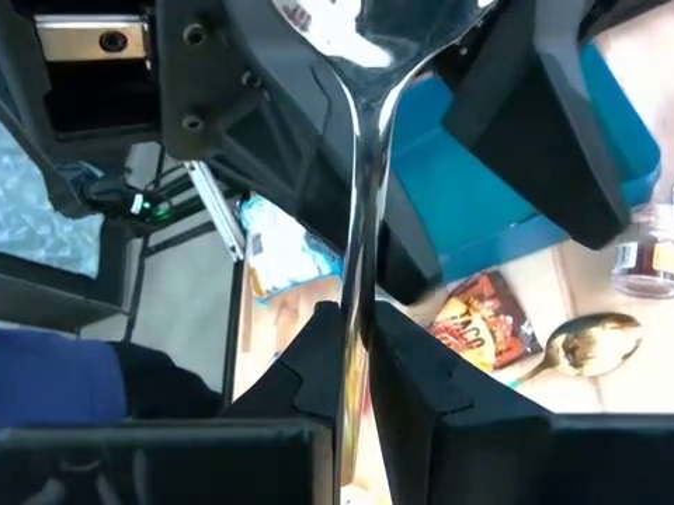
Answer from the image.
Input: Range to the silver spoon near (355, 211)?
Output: Around 0.092 m
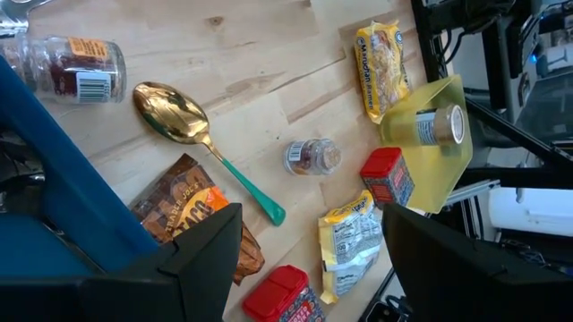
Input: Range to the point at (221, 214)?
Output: Around 0.094 m
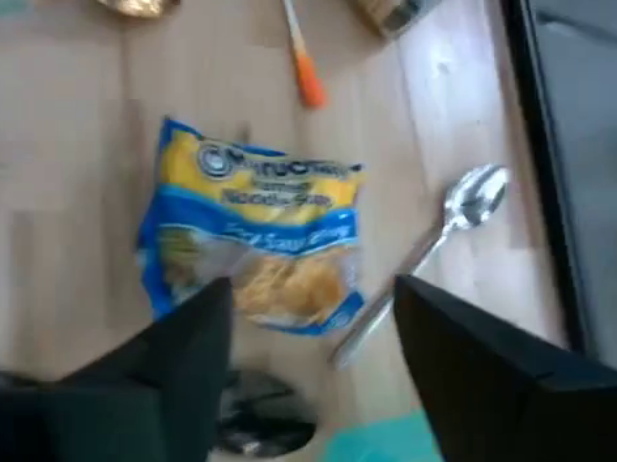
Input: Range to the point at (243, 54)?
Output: Around 0.272 m
